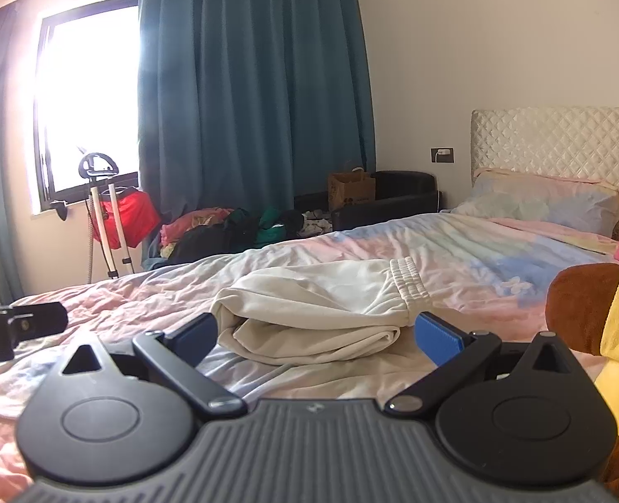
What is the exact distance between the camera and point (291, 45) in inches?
68.69

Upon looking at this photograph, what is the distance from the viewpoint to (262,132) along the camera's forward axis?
181.6cm

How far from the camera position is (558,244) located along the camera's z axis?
65.2 centimetres

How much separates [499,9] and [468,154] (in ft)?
2.713

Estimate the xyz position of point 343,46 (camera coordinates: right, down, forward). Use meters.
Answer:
(0.236, -1.489, 1.881)

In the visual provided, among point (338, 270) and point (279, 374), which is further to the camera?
point (338, 270)

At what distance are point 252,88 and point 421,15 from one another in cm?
115.5

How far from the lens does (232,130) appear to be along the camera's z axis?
174.0 centimetres

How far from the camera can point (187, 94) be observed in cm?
155.5

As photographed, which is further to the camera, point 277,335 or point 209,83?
point 209,83

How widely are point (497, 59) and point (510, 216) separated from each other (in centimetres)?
81.9

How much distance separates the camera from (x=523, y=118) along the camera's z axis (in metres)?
1.005

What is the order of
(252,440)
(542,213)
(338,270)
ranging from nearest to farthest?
(252,440) < (338,270) < (542,213)

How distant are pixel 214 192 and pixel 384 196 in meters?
1.082

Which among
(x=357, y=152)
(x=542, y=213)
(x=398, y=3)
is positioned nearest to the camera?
(x=542, y=213)

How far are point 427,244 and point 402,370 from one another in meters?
0.538

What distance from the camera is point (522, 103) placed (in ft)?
3.375

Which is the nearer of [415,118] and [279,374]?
[279,374]

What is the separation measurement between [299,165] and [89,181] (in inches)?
51.32

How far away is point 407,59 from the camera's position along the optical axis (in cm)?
162.5

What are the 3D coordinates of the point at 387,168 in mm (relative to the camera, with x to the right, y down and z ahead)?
(559, -597, 2130)

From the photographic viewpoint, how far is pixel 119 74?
4.827 feet

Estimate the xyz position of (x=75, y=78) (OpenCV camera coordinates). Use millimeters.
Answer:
(-1563, -1118, 1352)
